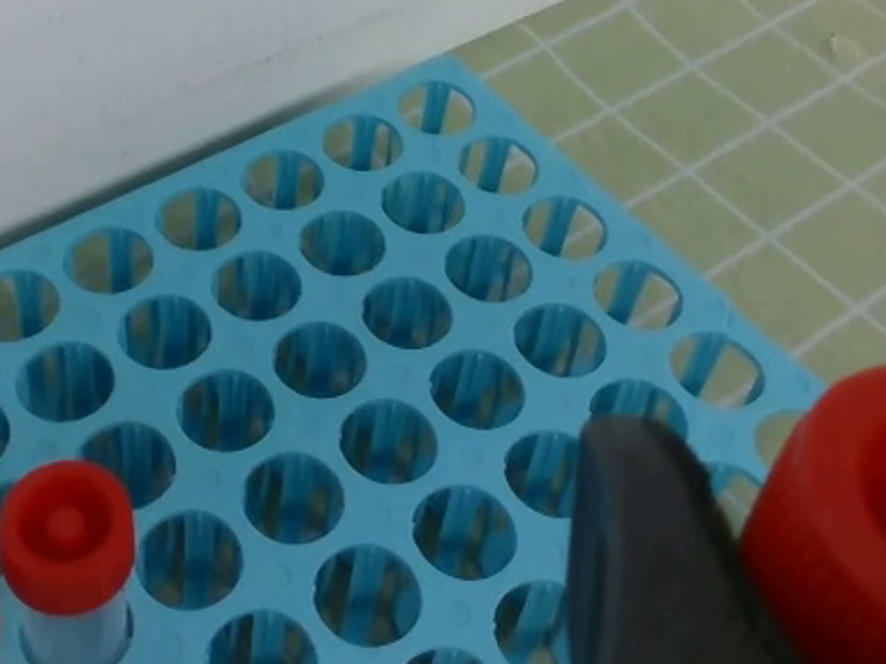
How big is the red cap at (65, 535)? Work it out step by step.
Real size ≈ 3.2 cm
Endpoints: (65, 463), (65, 614)
Apparent size = 614 − 463 = 151 px
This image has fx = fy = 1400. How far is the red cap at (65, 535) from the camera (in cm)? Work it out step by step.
Depth = focal length × real size / apparent size = 1400 × 3.2 / 151 = 29.7 cm
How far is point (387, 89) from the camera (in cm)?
49.9
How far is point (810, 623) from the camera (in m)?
0.094
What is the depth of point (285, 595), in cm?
36.0
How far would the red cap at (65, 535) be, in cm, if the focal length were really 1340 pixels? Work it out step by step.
Depth = focal length × real size / apparent size = 1340 × 3.2 / 151 = 28.4 cm
